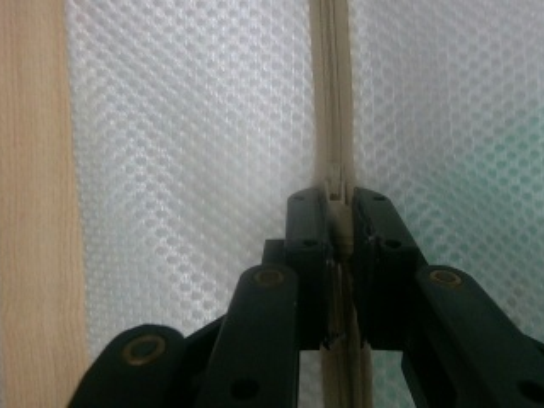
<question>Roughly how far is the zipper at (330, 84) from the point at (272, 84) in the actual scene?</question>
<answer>Estimated: 1.1 inches.</answer>
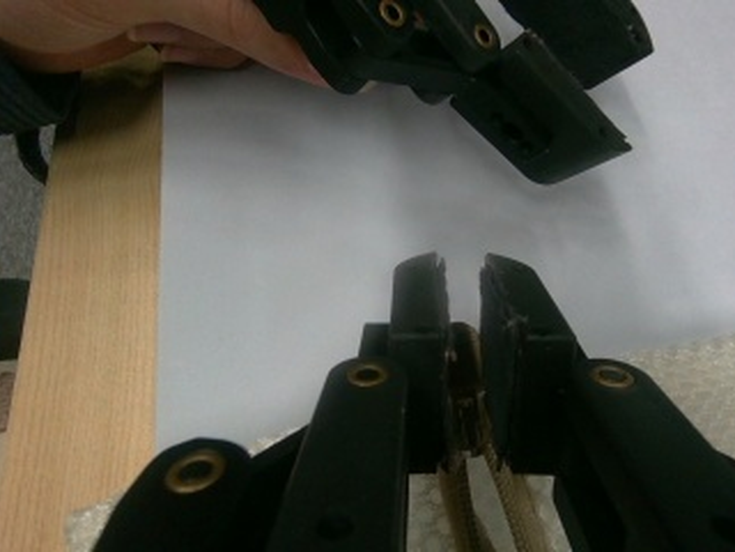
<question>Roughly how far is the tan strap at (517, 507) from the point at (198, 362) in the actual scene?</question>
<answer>Estimated: 3.6 inches.</answer>
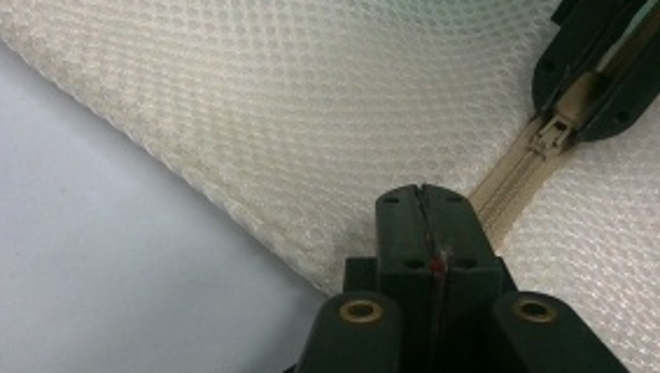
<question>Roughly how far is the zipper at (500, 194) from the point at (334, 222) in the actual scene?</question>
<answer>Estimated: 1.6 inches.</answer>
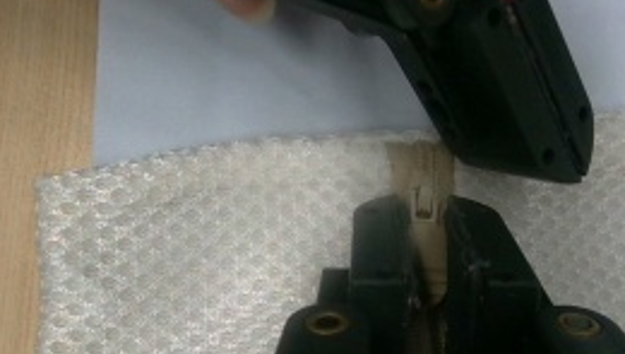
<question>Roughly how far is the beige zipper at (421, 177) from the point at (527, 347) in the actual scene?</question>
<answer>Estimated: 1.7 inches.</answer>
